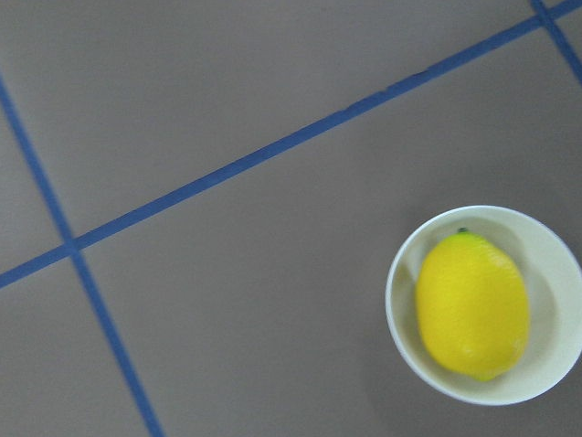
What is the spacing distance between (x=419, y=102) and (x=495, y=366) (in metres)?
0.203

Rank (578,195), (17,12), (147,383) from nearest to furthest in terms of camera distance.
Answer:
(578,195), (147,383), (17,12)

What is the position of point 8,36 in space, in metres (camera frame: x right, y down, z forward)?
(-0.257, -0.166, 0.383)

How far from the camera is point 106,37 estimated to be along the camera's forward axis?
37.3 cm

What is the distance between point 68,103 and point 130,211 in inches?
4.43

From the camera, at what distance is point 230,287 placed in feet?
1.142

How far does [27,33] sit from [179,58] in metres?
0.146

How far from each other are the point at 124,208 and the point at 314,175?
164 millimetres

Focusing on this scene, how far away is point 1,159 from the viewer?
1.234ft

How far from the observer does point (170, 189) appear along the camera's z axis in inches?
14.11

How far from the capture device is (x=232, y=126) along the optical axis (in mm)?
356

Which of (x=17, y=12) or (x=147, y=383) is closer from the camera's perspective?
(x=147, y=383)

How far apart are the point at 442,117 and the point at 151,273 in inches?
10.65

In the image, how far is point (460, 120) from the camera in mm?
337

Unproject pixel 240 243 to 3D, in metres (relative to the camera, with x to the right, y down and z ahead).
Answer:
(-0.041, 0.021, 0.349)

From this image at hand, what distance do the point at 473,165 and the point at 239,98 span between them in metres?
0.197

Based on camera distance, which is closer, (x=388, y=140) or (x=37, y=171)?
(x=388, y=140)

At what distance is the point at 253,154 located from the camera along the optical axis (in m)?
0.353

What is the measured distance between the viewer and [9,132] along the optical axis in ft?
1.238

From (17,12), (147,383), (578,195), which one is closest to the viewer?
(578,195)

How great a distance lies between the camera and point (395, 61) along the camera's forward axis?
0.345m

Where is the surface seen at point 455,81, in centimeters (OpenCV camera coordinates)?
(13.1, -10.9, 34.0)

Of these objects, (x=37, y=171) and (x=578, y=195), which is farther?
(x=37, y=171)
